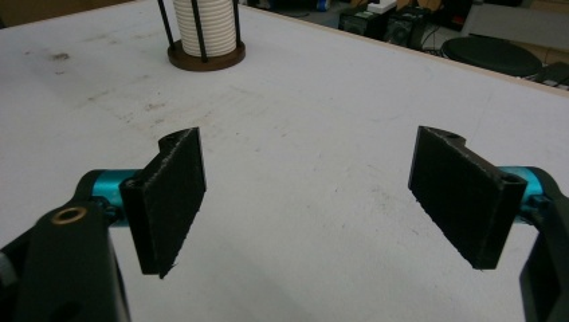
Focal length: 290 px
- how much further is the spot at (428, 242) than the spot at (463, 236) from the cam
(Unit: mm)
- 113 mm
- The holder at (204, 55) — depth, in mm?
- 368 mm
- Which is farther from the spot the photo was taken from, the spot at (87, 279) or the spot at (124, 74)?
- the spot at (124, 74)
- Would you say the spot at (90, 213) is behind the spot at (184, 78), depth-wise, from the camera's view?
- nope
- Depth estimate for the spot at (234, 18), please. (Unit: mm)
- 388 mm
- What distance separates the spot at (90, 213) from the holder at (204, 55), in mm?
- 337 mm
